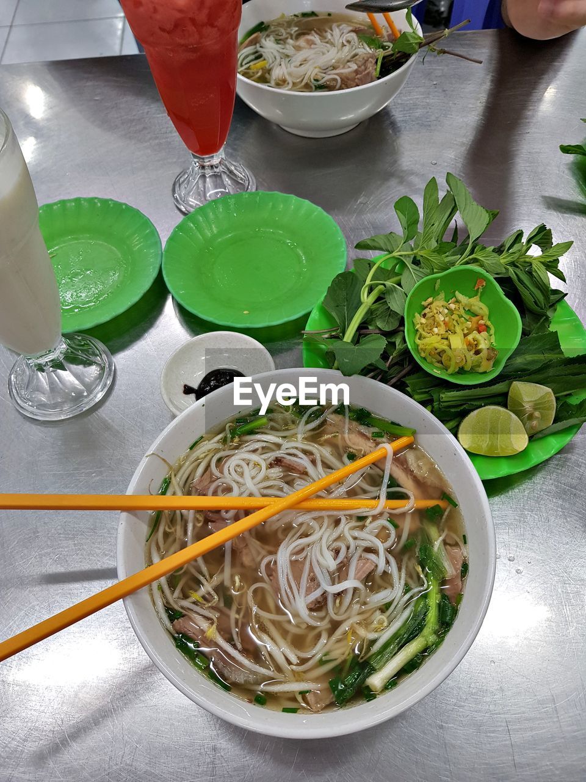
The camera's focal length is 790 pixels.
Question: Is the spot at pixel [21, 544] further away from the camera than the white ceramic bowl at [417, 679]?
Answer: yes

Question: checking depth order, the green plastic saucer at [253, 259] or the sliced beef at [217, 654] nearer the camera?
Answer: the sliced beef

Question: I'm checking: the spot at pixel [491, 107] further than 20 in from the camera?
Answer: yes

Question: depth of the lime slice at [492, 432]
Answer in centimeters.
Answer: 48.3 cm

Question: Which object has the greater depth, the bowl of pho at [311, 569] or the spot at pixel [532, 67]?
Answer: the spot at pixel [532, 67]

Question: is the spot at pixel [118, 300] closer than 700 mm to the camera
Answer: yes

